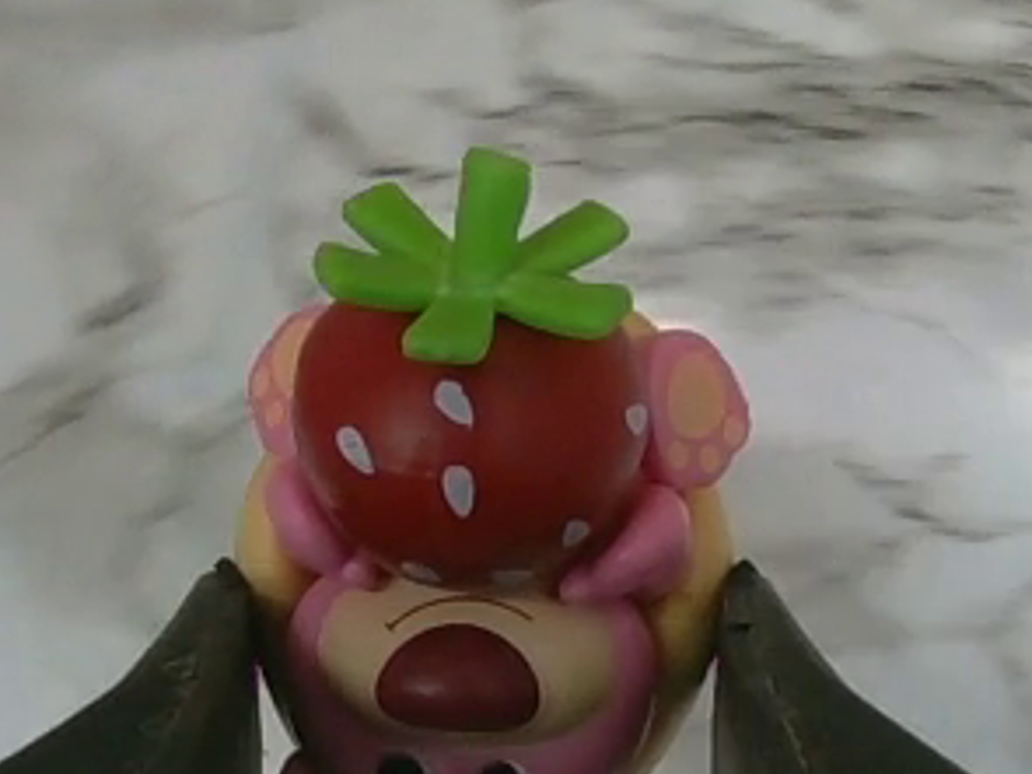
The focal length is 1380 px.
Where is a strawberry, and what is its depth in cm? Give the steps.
Position in the image: (470, 379)
Opposite edges: (295, 367), (641, 367)
Apparent span = 641 - 295 = 346 px
True span: about 3.0 cm
Depth = focal length * true span / apparent span = 1380 * 3.0 / 346 = 12.0 cm
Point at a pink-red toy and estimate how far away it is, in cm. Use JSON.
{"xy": [488, 548], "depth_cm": 11.8}
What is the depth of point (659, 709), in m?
0.13
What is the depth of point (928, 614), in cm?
22.2
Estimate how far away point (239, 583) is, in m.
0.14
